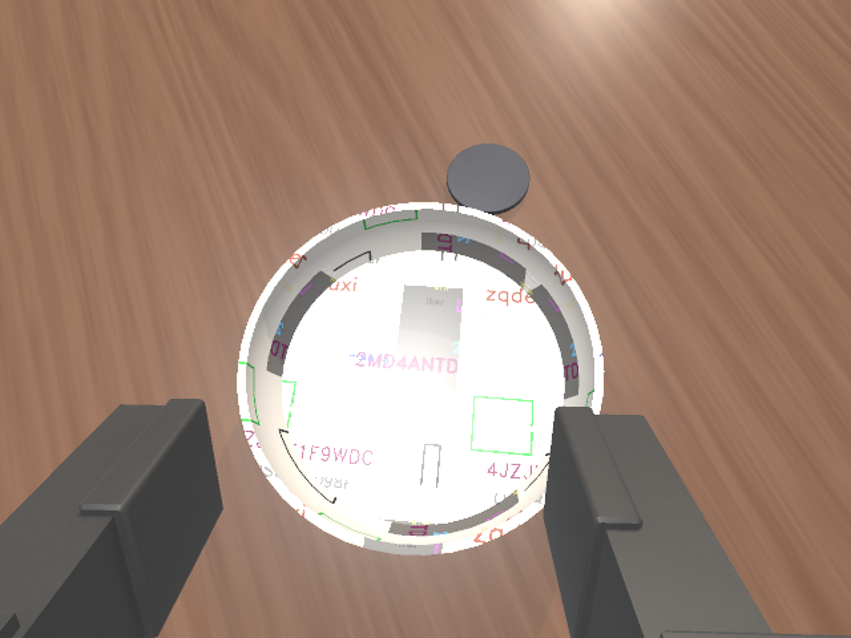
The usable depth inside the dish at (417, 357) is 0.6 inches.
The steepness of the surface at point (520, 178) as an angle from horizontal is 0°.
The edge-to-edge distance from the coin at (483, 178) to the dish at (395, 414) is 0.5 inches.
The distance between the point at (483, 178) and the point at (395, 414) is 3.0 inches.
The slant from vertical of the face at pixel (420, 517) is 88°.
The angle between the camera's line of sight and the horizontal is 68°.
